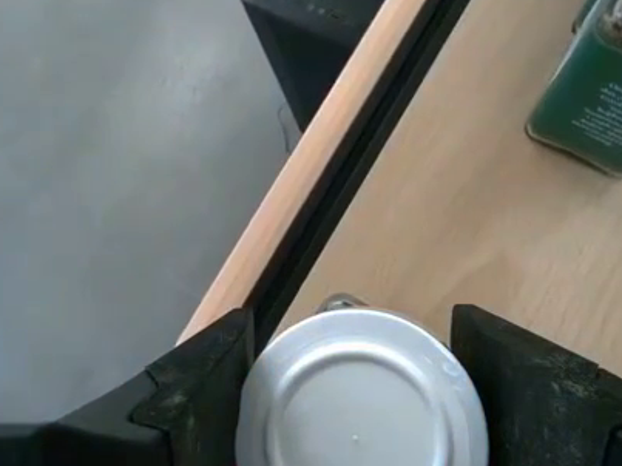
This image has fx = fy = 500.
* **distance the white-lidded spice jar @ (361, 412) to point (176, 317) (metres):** 1.002
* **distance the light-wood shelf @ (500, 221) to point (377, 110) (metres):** 0.067
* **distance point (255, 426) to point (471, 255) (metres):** 0.123
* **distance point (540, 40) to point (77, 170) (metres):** 1.115
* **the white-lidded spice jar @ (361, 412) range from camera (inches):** 3.4
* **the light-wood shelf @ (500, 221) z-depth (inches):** 7.3
